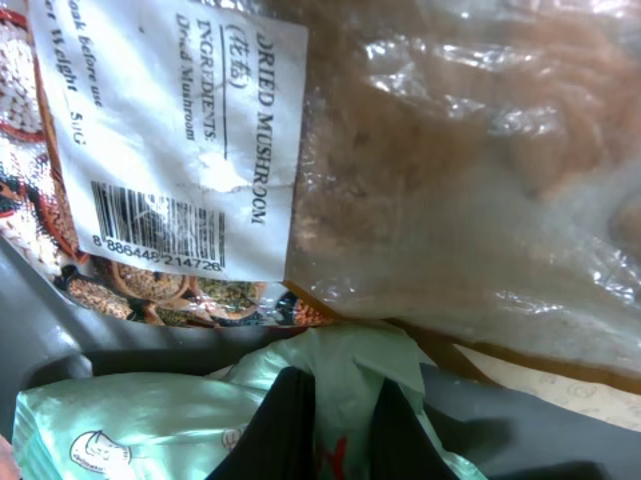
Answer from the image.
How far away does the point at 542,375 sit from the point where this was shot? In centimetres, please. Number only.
8.9
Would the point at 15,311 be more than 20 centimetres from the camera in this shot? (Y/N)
N
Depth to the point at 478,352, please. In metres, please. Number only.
0.089
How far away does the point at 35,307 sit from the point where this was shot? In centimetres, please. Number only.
11.4
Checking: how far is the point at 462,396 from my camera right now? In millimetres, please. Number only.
102
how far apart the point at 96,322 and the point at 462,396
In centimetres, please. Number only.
9.2
